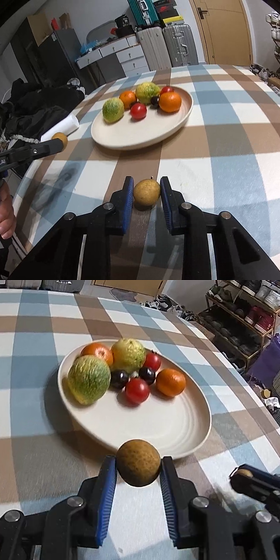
depth at the brown fruit at column 138, row 463:
11.9cm
camera-to-plate at column 203, row 411 distance:
34.2cm
distance the plate at column 203, row 411 to pixel column 45, row 299:
48.3cm
pixel column 246, row 308 behind pixel column 45, row 299 (depth):
126.8cm
farther from camera (pixel column 255, row 333 vs pixel column 212, row 317):
pixel column 212, row 317
straight-line distance pixel column 161, row 289 to the brown fruit at column 138, row 463:
367.9cm
